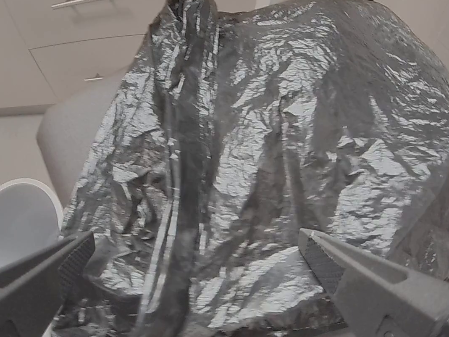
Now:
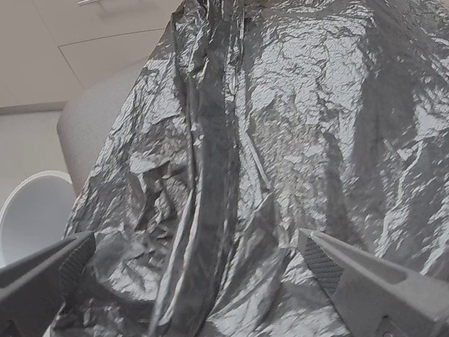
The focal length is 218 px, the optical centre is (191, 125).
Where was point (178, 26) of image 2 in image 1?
[155, 38]
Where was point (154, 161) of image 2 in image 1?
[135, 171]
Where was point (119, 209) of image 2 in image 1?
[105, 217]
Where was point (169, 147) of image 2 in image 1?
[149, 158]
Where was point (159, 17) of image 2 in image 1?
[133, 24]
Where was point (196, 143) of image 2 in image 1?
[173, 156]
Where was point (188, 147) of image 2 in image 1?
[166, 159]
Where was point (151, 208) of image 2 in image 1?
[135, 213]
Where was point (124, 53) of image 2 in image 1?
[97, 58]
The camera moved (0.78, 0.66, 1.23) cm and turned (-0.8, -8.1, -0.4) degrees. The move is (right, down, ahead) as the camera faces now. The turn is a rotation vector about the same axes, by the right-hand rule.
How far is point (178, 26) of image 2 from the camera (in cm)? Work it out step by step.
In image 1: (155, 38)
Lens distortion: too large to triangulate
Depth ~ 22.5 cm
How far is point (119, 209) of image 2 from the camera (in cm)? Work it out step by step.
In image 1: (105, 217)
Lens distortion: too large to triangulate
Depth ~ 10.8 cm
